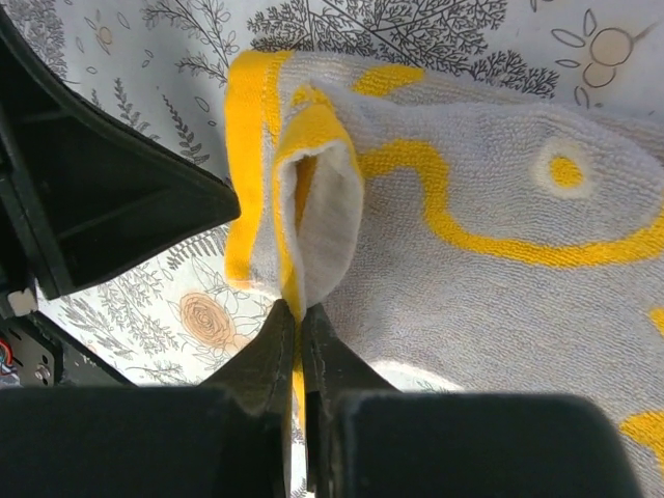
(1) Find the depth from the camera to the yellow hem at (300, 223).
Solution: 136 millimetres
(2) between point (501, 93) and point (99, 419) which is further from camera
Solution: point (501, 93)
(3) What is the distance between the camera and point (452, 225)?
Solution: 159 millimetres
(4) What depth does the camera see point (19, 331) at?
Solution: 359 millimetres
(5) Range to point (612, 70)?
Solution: 140 millimetres
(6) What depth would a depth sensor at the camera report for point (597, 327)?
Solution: 158 millimetres
